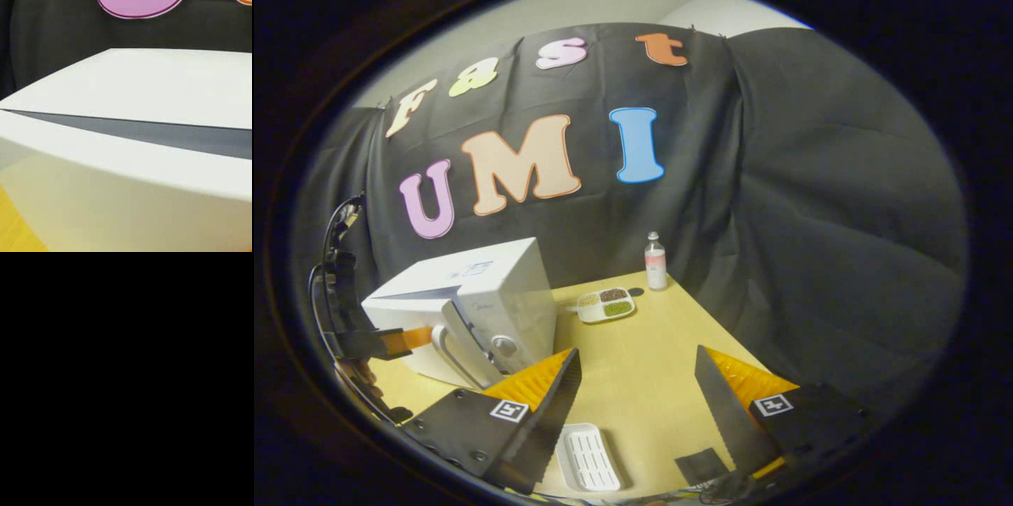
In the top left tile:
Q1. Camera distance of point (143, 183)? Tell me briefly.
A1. 5.4in or so.

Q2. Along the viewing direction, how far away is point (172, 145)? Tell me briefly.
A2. 7.4in, roughly.

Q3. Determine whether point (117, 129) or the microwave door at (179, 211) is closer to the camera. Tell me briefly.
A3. The microwave door at (179, 211).

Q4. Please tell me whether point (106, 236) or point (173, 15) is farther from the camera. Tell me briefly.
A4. It's point (173, 15).

